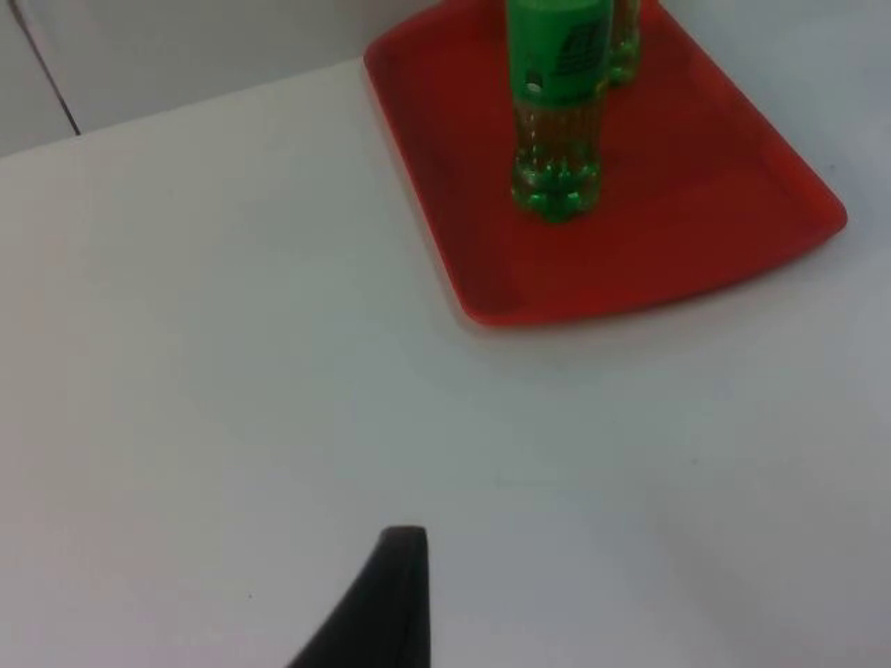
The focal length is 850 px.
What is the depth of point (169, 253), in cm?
60.5
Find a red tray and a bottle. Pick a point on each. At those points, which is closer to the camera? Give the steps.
Red tray: pixel (710, 202), depth ~ 58.3 cm
Bottle: pixel (558, 38), depth ~ 47.4 cm
Comparison: 47.4 < 58.3
Closer to the camera: bottle
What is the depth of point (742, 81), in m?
0.676
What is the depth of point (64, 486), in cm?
48.7
